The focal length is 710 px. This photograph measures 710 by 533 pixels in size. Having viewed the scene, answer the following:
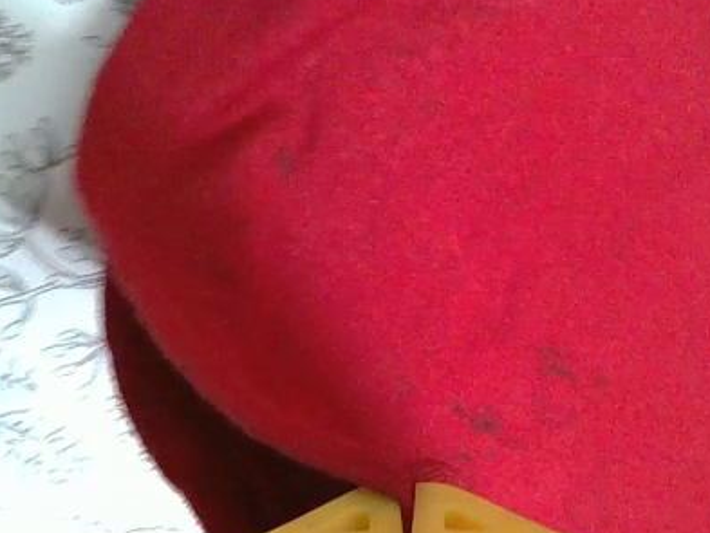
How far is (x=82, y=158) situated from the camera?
0.600 feet

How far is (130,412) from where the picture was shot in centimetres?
19.1

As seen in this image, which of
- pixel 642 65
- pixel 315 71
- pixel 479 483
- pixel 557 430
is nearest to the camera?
pixel 315 71

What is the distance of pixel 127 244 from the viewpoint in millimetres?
182

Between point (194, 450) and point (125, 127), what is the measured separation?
3.41 inches

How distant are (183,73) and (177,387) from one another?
0.09m

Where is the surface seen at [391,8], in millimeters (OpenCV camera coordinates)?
(12, -88, 237)

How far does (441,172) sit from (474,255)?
3.4cm

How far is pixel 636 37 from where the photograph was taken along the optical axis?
30.9 centimetres

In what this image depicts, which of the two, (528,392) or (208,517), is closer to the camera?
(208,517)

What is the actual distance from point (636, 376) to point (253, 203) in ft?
0.67

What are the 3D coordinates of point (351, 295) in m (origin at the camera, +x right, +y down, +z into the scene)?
(-0.001, 0.009, 0.230)

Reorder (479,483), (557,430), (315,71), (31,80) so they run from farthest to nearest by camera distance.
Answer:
(557,430), (479,483), (315,71), (31,80)

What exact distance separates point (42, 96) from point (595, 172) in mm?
219

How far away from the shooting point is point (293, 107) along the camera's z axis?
0.22 meters

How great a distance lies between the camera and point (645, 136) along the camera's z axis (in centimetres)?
31.7

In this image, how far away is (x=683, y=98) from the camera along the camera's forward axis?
330 millimetres

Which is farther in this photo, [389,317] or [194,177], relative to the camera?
[389,317]

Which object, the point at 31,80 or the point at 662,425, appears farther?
the point at 662,425

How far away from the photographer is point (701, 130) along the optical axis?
34.0 cm

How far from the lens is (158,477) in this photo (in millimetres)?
196

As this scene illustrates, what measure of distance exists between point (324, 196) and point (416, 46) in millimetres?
66

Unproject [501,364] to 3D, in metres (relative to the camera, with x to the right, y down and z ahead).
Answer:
(0.056, 0.037, 0.267)
